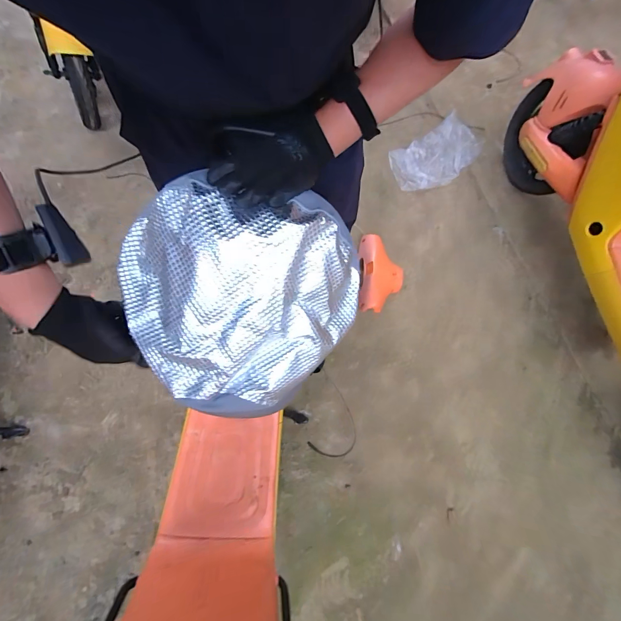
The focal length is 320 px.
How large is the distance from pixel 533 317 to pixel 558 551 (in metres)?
0.759

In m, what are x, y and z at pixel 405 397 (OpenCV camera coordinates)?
(0.343, 0.317, 1.153)

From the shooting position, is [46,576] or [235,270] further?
[46,576]

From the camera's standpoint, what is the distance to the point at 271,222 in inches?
13.96

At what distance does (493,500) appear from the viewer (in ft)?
3.360

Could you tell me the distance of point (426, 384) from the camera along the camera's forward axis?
3.808 feet

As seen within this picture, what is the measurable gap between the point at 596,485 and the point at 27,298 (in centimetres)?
152.9

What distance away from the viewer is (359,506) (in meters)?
1.053

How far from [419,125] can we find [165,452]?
167.9 centimetres

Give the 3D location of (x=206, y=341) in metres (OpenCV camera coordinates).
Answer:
(-0.129, 0.039, 0.392)

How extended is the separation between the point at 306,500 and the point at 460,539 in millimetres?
500

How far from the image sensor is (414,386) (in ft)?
3.816

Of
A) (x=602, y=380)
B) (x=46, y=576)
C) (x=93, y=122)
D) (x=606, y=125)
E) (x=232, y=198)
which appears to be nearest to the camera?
(x=232, y=198)

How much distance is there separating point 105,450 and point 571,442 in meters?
1.623

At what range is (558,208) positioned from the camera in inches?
49.35

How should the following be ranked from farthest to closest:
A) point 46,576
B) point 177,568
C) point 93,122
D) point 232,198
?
point 93,122 → point 46,576 → point 177,568 → point 232,198

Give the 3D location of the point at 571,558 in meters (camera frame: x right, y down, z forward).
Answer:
(0.803, 0.762, 0.978)

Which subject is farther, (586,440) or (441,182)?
(441,182)

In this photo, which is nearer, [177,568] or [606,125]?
[177,568]

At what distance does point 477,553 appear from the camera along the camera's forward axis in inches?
39.31

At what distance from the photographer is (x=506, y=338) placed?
1194 millimetres

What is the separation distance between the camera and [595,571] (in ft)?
3.176

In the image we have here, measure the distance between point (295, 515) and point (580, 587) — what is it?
2.896ft
